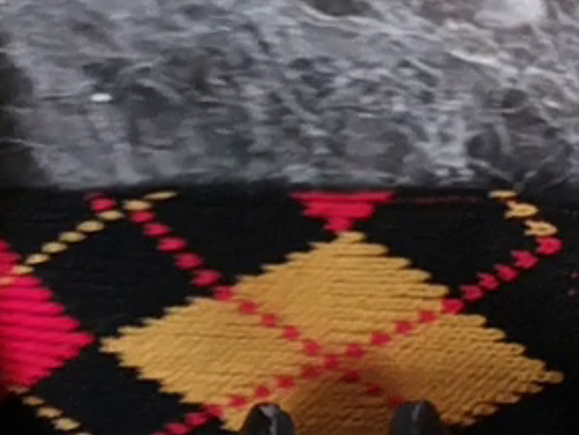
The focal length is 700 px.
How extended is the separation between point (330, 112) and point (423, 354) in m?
0.037

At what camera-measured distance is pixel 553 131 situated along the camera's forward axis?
0.091m

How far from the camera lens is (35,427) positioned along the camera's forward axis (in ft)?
0.339

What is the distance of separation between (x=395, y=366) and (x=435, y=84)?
0.040m

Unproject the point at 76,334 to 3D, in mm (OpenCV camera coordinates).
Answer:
(-32, 18, 101)

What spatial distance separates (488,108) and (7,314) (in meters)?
0.080

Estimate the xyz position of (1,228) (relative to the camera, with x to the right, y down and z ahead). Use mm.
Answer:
(-47, 2, 107)

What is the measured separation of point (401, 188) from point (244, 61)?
0.100 feet

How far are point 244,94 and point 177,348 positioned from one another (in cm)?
3.9

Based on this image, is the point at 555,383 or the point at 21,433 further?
the point at 21,433

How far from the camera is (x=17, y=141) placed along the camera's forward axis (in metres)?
0.114

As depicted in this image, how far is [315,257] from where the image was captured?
94mm

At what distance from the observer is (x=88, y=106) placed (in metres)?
0.110

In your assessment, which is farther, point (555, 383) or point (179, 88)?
point (179, 88)

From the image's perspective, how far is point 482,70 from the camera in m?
0.094

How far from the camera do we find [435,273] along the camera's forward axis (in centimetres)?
8.9

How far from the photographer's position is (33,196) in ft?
0.360

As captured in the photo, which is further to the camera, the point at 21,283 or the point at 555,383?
the point at 21,283

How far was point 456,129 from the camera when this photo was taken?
0.095m

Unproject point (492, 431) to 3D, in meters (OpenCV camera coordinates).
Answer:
(0.026, 0.028, 0.086)

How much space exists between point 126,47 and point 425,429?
75 mm
